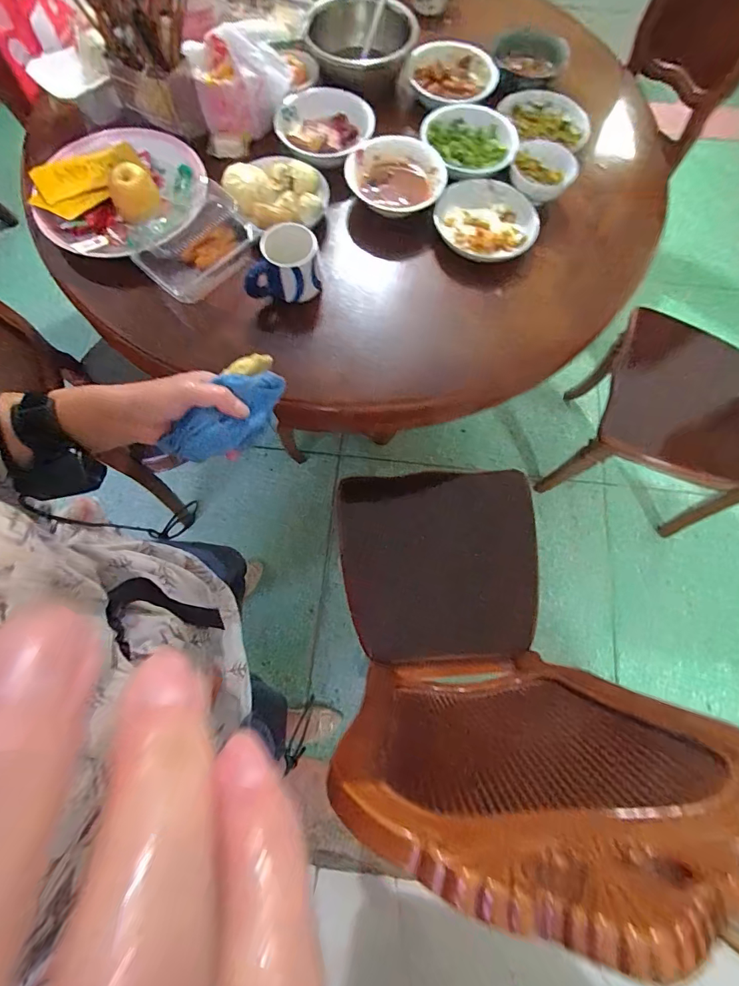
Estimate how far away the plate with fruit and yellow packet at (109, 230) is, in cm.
72.9
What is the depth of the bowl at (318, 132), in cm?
78.1
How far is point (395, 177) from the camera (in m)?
0.739
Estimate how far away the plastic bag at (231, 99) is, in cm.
73.5
